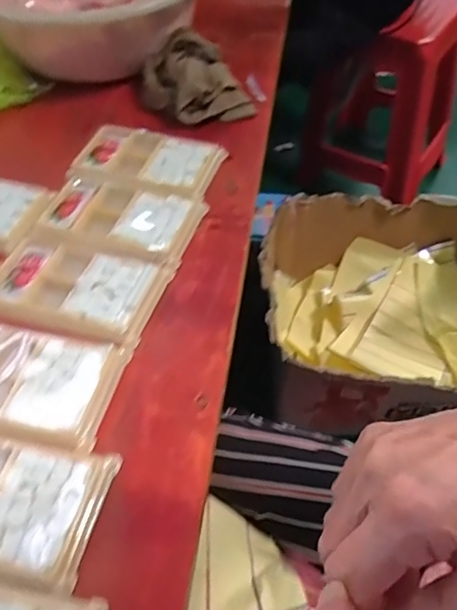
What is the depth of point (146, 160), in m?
0.49
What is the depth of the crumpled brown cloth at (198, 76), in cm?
54.6
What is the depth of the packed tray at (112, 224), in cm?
45.6
